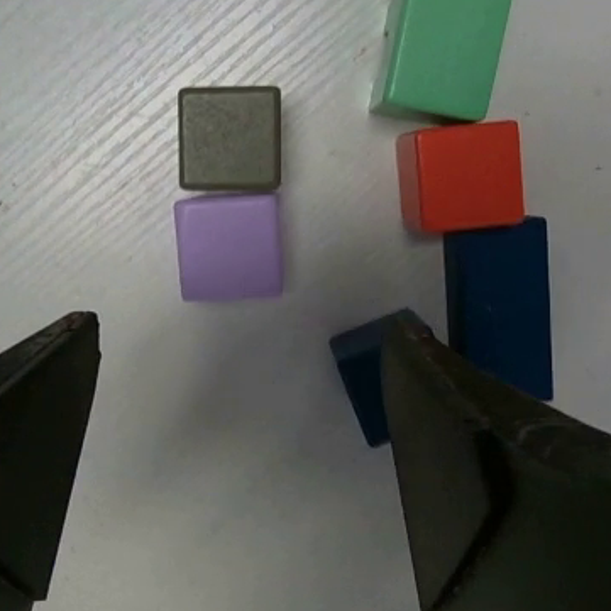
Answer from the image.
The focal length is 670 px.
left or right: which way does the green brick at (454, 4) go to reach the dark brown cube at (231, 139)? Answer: left
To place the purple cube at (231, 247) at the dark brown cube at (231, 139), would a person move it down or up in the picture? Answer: up
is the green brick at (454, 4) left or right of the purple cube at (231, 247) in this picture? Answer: right
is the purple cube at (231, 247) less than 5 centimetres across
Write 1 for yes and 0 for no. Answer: 1
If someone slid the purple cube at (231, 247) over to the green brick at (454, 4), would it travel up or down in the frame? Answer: up
